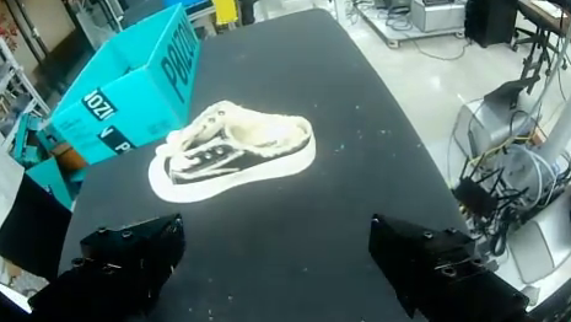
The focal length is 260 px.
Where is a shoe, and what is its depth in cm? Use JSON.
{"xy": [233, 145], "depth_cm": 30.4}
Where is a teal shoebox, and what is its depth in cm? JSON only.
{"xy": [129, 96], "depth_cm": 40.6}
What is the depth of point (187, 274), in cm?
28.8
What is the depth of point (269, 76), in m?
0.54
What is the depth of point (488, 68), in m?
1.40
